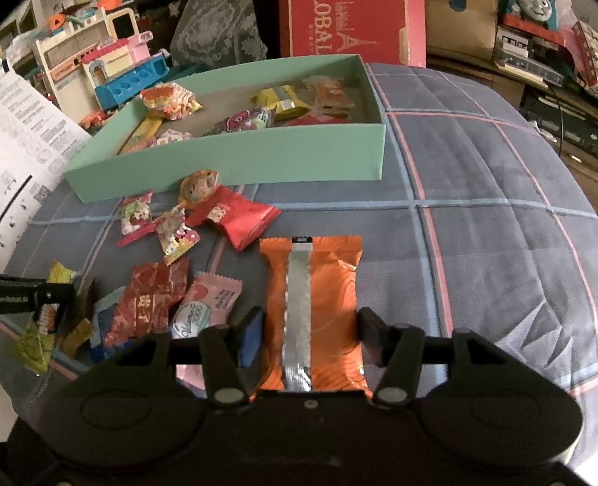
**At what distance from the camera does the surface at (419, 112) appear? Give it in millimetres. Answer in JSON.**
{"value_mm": 316}

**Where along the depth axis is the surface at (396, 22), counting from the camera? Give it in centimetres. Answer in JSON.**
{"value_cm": 44.3}

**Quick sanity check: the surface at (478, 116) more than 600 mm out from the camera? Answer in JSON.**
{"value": false}

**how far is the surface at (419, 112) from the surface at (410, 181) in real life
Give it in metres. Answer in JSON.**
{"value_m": 0.151}

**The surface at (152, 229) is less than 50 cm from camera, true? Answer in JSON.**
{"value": true}

